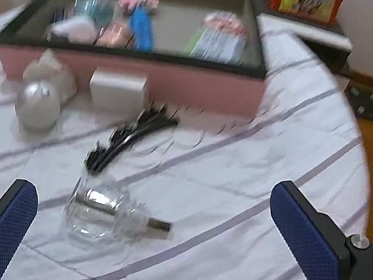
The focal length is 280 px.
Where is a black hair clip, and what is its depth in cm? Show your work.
Pixel: (128, 138)
Endpoints: (84, 165), (167, 114)
Size in the image = √((167 − 84)² + (165 − 114)²) = 97 px
Actual size ≈ 8.5 cm
Distance from the camera = focal length × actual size / size in the image = 280 × 8.5 / 97 = 24.5 cm
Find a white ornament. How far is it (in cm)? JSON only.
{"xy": [51, 70], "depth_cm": 24.1}
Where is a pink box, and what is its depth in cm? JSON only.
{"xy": [139, 70], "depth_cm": 24.7}
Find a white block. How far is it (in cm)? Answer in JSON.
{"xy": [117, 86], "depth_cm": 23.9}
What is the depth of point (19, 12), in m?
0.291
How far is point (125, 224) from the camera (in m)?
0.182
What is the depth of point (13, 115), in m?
0.251
